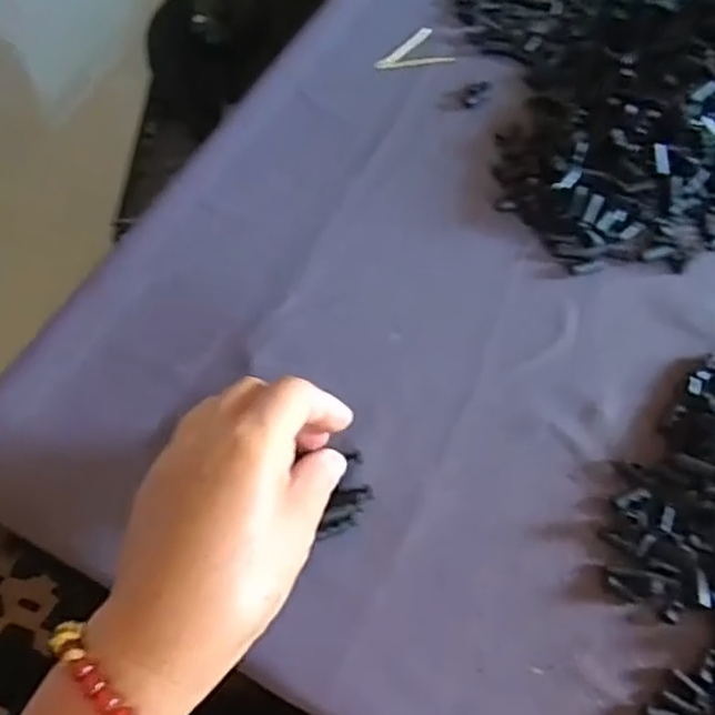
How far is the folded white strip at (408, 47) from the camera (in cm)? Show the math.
Endpoints: (374, 67), (455, 57)
True size ≈ 6.3 cm
Size in pixels = √((455 − 374)² + (67 − 57)²) = 82 px
Focal length ≈ 700 px
Depth = focal length × true size / size in pixels = 700 × 6.3 / 82 = 53.8 cm
